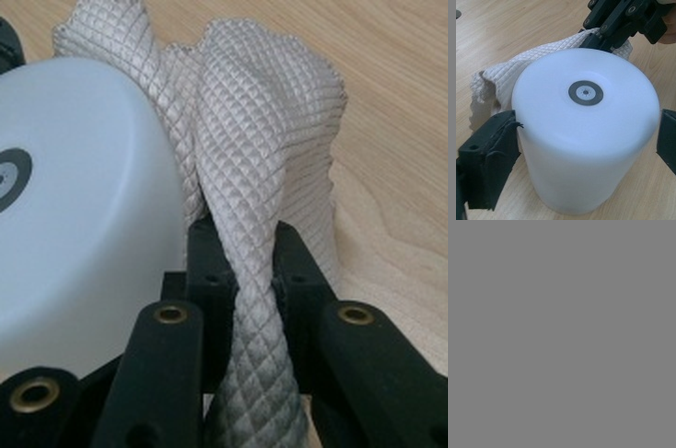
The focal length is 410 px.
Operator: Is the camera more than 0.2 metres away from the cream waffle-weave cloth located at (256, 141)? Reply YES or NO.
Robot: NO
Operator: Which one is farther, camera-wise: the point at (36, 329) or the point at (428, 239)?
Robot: point at (428, 239)
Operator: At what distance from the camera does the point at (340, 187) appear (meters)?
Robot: 0.200
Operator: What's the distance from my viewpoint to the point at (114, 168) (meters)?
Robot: 0.087
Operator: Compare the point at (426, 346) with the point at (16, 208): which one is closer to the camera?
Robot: point at (16, 208)
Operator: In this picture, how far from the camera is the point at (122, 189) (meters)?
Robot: 0.085
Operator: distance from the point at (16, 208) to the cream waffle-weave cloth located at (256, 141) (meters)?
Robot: 0.056
